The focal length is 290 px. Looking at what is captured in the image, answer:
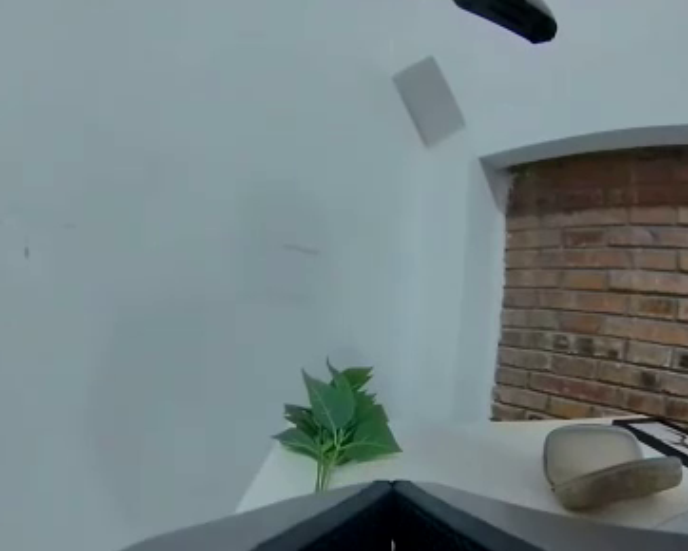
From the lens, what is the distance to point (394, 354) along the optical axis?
73.4 cm

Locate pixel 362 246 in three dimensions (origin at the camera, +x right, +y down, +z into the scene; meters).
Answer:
(0.042, -0.072, 0.699)

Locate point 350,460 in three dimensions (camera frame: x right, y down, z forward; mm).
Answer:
(3, 221, 298)

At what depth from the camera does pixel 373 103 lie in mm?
751

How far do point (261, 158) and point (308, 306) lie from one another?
309 millimetres

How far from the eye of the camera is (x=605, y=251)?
57.7cm

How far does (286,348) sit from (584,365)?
743 mm

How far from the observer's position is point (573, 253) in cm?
64.7

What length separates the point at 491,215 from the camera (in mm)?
799

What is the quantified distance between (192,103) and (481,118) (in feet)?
2.420

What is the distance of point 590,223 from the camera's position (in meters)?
0.620

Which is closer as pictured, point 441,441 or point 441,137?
point 441,441

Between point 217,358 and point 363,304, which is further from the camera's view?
point 363,304

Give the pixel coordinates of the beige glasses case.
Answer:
(609, 462)

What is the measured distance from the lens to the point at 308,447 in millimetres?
302

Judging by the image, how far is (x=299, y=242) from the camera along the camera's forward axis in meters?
0.603

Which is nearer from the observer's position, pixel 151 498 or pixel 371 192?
pixel 151 498

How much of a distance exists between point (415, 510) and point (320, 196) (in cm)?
62.7
